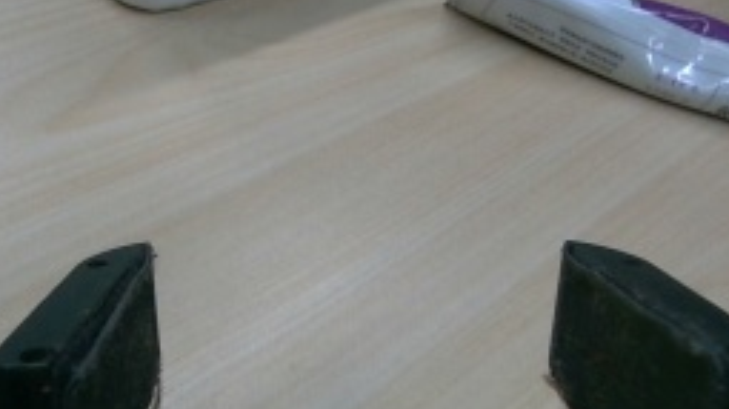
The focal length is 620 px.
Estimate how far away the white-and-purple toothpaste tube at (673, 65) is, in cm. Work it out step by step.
Actual size ≈ 3.6 cm
Edge pixels: (663, 95), (693, 12)
Apparent size = √((693 − 663)² + (95 − 12)²) = 88 px
Depth = focal length × actual size ÷ apparent size = 620 × 3.6 ÷ 88 = 25.4 cm
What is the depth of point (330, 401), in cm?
16.7
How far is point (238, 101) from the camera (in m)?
0.231
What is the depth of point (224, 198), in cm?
20.2
